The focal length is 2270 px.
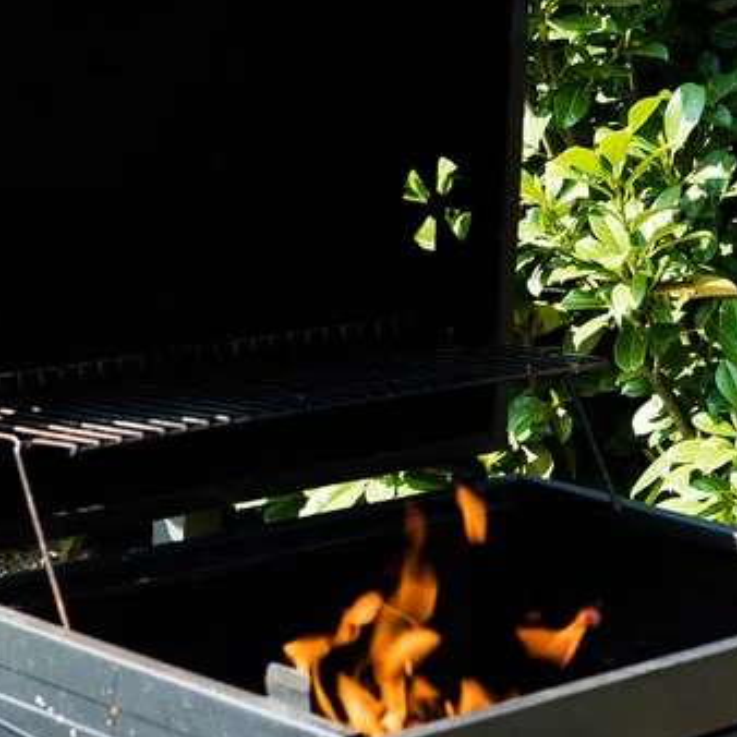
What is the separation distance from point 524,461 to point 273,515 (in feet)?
1.61

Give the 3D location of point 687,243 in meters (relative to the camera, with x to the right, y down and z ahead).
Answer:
(0.46, -0.18, 3.29)

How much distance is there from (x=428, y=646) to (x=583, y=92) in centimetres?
126

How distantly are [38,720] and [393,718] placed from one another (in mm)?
511

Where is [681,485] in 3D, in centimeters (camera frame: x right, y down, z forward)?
(45, 17, 326)

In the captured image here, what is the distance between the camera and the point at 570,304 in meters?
3.31

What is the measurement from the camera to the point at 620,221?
3.24 meters

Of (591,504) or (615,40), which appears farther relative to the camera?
(615,40)

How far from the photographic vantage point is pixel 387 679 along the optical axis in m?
2.41

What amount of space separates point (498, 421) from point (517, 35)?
0.45 meters

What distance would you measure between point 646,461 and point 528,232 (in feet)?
1.74

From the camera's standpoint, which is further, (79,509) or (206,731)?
(79,509)

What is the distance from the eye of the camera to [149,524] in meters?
2.37

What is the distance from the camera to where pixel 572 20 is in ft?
11.0

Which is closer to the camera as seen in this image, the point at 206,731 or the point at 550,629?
the point at 206,731

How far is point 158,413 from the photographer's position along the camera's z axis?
219cm

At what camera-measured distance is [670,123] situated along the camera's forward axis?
3.20 metres

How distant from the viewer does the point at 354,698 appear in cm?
233

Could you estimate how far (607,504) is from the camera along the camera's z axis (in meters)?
2.48

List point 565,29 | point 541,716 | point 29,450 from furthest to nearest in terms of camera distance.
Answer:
point 565,29 > point 29,450 > point 541,716

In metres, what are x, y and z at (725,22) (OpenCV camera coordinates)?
(0.54, -0.52, 3.42)

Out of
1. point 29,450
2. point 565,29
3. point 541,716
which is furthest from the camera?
point 565,29

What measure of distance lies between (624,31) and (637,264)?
39 centimetres
